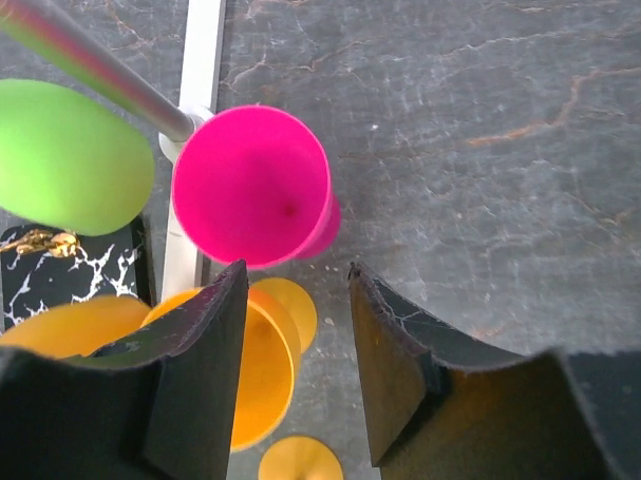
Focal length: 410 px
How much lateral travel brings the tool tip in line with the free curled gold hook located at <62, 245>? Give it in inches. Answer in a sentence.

The side offset from the fingertips to the free curled gold hook located at <62, 245> works out to 8.7in to the left.

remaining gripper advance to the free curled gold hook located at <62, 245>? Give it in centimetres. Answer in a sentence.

The approach depth from the fingertips to the free curled gold hook located at <62, 245> is about 14.7cm.

